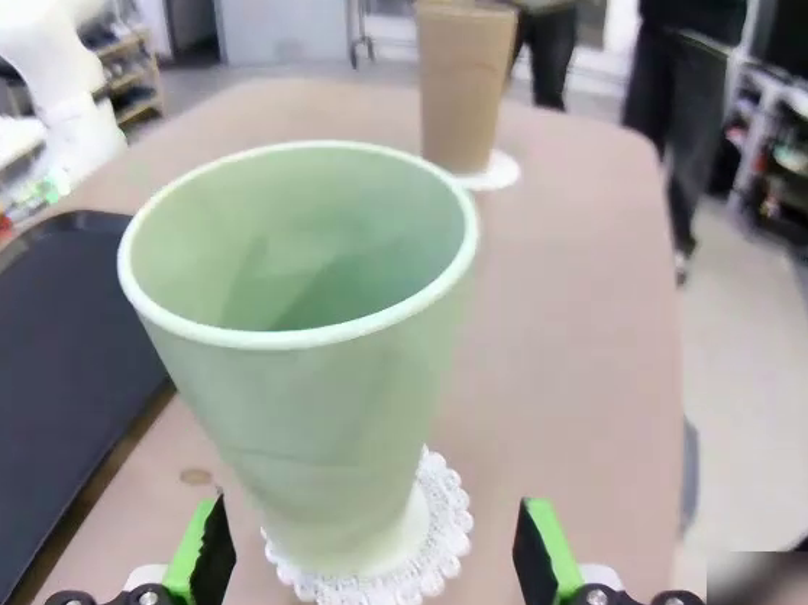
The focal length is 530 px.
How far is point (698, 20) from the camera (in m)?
1.10
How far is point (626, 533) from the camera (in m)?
0.23
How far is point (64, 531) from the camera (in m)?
0.23
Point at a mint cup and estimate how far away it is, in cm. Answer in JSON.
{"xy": [301, 348], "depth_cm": 9.6}
